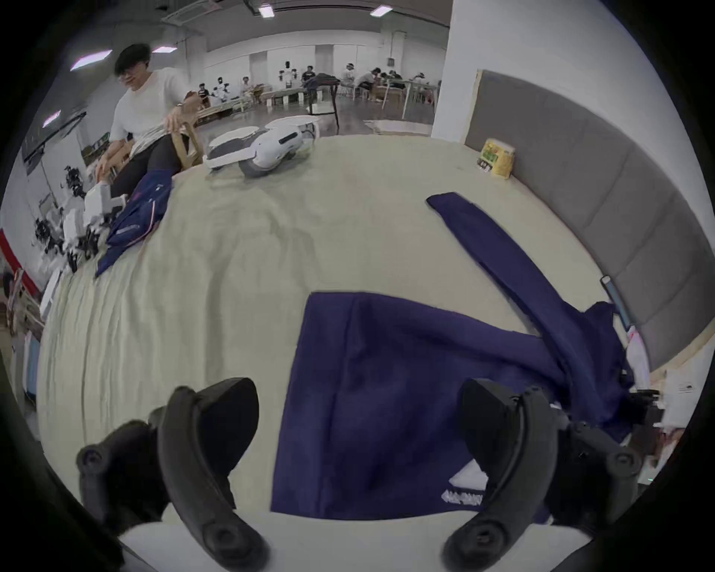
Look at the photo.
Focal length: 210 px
Q: As seen in the photo, which lies farther from the camera: the spot at pixel <331, 286> or the spot at pixel <259, 198>?
A: the spot at pixel <259, 198>
Q: Hey, which is nearer the camera, the spot at pixel <386, 266> or the spot at pixel <326, 389>?
A: the spot at pixel <326, 389>
Q: Say whether the spot at pixel <491, 154> sits closer to the lens than the spot at pixel <380, 339> does. Return a boolean.
A: false
Q: What is the distance between the camera and the spot at pixel <278, 325>?
A: about 22.8 cm
